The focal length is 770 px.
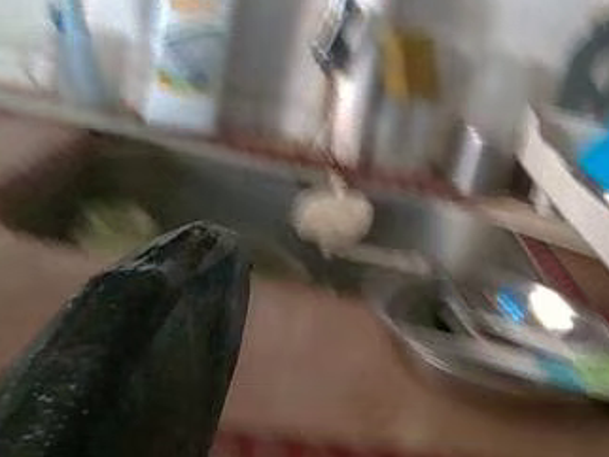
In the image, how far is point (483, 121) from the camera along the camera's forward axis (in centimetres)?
76.5

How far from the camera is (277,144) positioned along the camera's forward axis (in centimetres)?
78.5

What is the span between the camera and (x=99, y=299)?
0.249ft

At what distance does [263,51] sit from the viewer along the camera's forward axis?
78.5 cm

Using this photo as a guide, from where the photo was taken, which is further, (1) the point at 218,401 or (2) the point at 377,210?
(2) the point at 377,210

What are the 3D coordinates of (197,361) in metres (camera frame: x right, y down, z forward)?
(-0.011, 0.014, 0.085)

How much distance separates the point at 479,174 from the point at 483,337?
350 millimetres

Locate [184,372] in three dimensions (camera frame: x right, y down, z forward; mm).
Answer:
(-12, 15, 81)

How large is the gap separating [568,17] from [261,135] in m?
0.339

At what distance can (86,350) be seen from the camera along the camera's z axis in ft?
0.227

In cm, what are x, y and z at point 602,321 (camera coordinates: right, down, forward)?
(16.8, 5.3, 41.5)

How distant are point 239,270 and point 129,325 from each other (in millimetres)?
31

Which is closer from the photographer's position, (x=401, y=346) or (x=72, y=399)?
(x=72, y=399)

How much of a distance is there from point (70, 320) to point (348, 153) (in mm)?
688

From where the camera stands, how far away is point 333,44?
2.309ft

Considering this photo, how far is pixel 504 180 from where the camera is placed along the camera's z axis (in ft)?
2.387

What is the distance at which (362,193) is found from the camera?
0.722 meters

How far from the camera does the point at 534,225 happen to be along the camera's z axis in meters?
0.634

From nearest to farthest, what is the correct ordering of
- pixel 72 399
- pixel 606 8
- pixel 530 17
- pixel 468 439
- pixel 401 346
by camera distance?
pixel 72 399
pixel 468 439
pixel 401 346
pixel 606 8
pixel 530 17

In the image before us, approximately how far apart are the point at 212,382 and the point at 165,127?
2.252 feet

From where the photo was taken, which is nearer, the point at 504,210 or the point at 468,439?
the point at 468,439

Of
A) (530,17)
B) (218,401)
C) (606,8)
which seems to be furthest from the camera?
(530,17)
